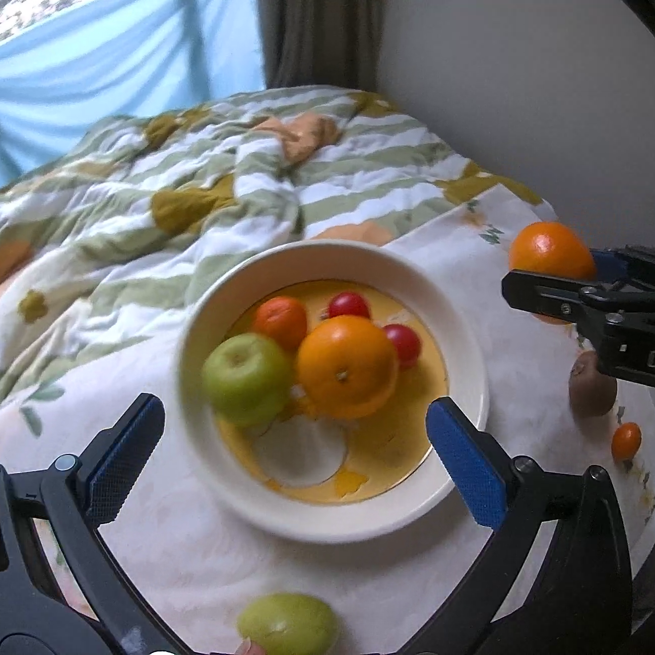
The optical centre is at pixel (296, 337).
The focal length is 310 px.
Can you work out the 3D position of the green apple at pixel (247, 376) relative to the camera? Please use x right, y down, z forward and give the numbers in inches.
Answer:
(-1.0, 1.4, 6.1)
